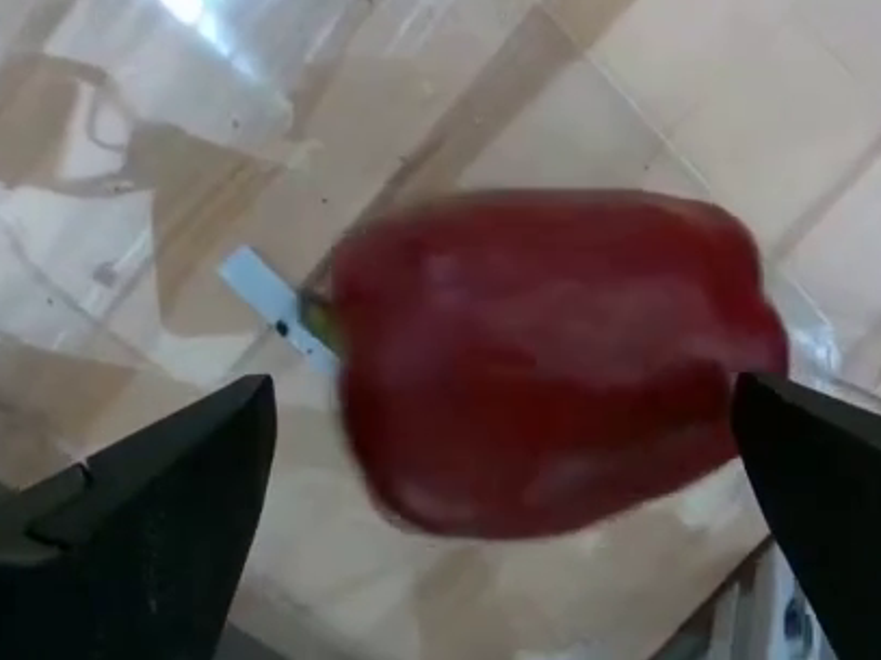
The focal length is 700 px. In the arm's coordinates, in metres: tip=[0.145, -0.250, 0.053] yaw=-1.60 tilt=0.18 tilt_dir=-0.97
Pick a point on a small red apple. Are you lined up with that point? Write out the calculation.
Small red apple: pixel (544, 355)
Spot straight below the gripper: (502, 399)
Gap right in the image ~ 0.008 m
Gap up in the image ~ 0.006 m
Image right, in the arm's axes = (cos(yaw), sin(yaw)) = (cos(-1.60), sin(-1.60)) = (-0.029, -1.000)
Image up, in the arm's axes = (-sin(yaw), cos(yaw)) = (1.000, -0.029)
Move = gap right * image right + gap up * image up = 0.008 * (-0.029, -1.000) + 0.006 * (1.000, -0.029) = (0.006, -0.008) m
Goal = tip + move = (0.145, -0.250) + (0.006, -0.008) = (0.151, -0.258) m
Distance to move = sqrt(0.006**2 + (-0.008)**2) = 0.010 m
Lined up (within 0.02 m)? 0.010 < 0.02, so yes
